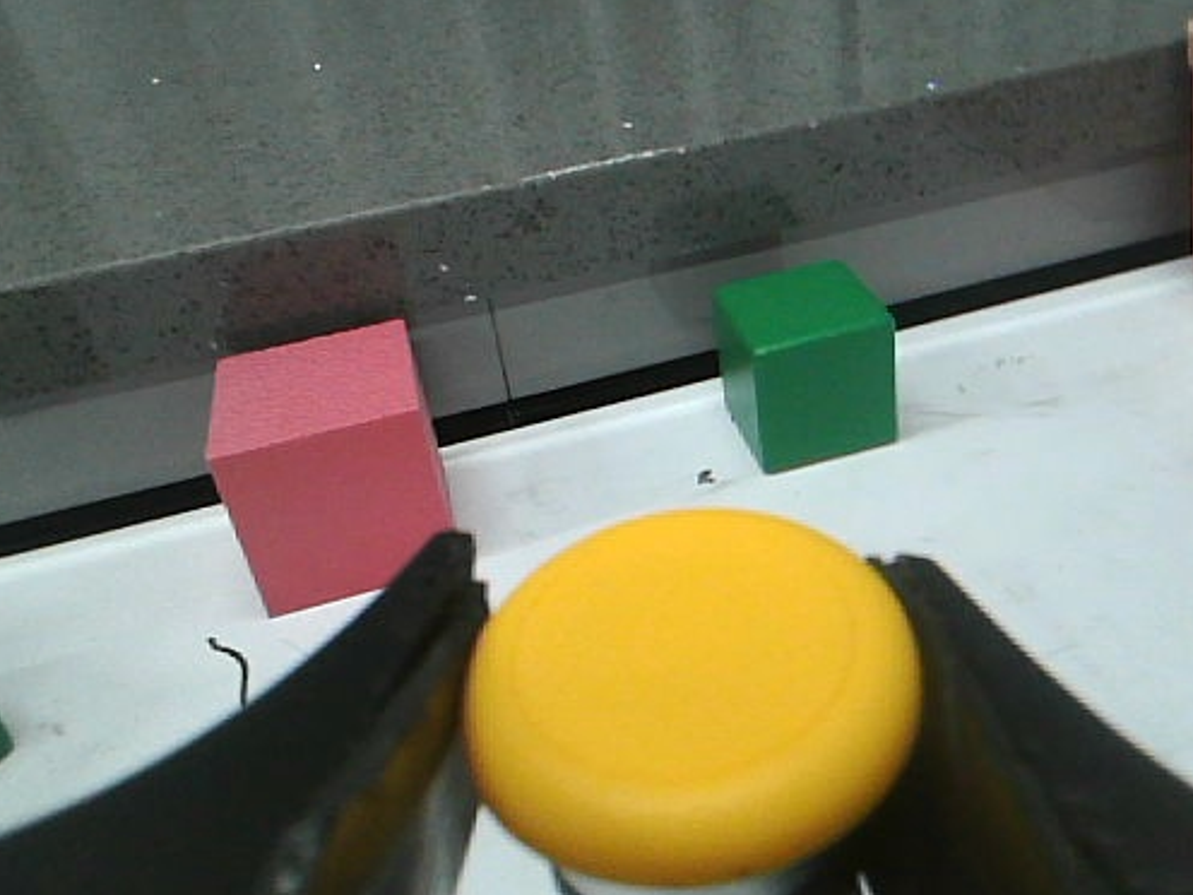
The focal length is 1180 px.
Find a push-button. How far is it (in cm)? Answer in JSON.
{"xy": [693, 691], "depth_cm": 9.1}
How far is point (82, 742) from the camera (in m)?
0.324
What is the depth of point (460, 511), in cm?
39.8
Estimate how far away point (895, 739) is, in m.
0.088
